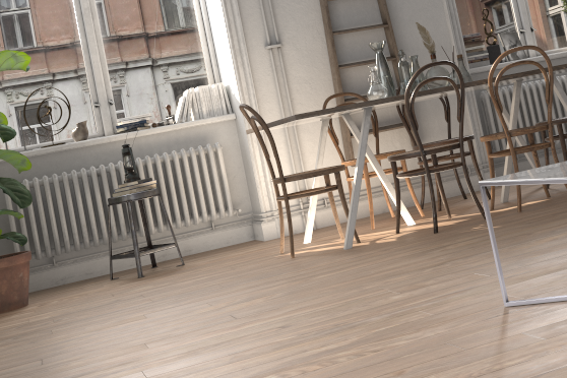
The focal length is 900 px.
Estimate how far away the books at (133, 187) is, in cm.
593.9
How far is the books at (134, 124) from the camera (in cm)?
652.1
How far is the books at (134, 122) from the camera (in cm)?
651.2
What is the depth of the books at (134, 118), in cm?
653.9
